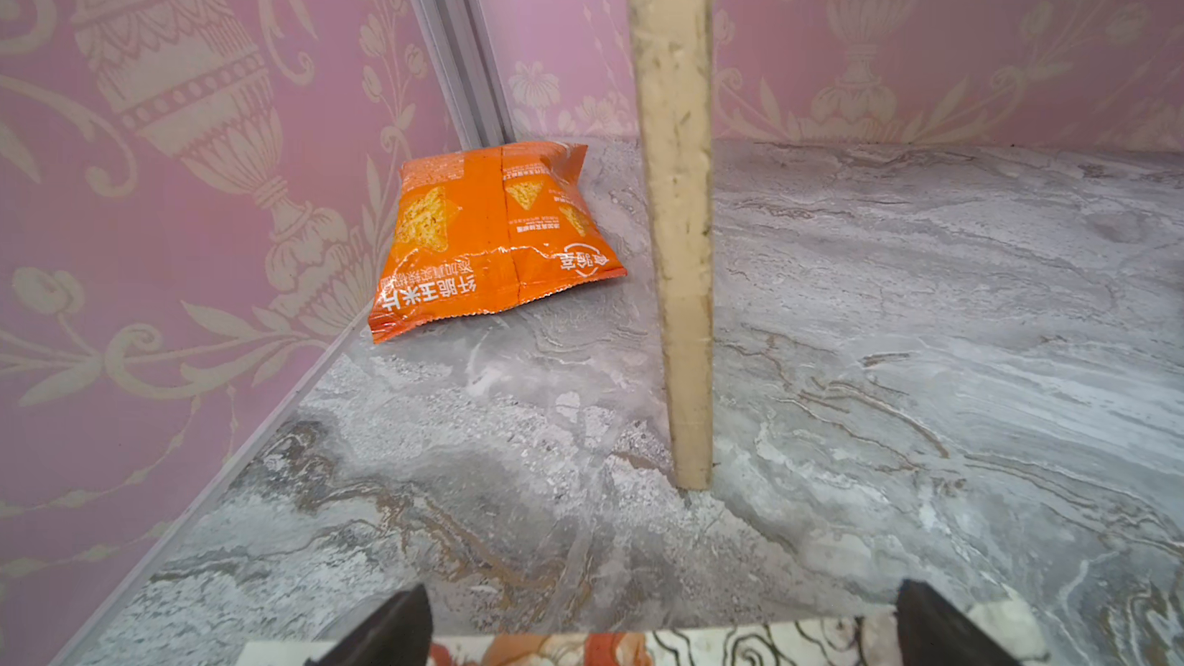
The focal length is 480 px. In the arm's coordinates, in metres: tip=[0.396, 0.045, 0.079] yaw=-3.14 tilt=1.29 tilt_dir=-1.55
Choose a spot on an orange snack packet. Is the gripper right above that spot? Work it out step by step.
Orange snack packet: at (499, 239)
Where the gripper would land: (667, 629)
Gap right in the picture ~ -0.087 m
Gap up in the picture ~ 0.181 m
Picture right, in the arm's axes = (cos(yaw), sin(yaw)) = (cos(-3.14), sin(-3.14)) = (-1.000, -0.002)
Picture up, in the arm's axes = (-sin(yaw), cos(yaw)) = (0.002, -1.000)
Move = gap right * picture right + gap up * picture up = -0.087 * (-1.000, -0.002) + 0.181 * (0.002, -1.000) = (0.087, -0.181) m
New position = tip + move = (0.396, 0.045) + (0.087, -0.181) = (0.483, -0.136) m
Length of the move = sqrt(0.087**2 + (-0.181)**2) = 0.201 m
Lined up (within 0.02 m)? 0.201 >= 0.02, so no
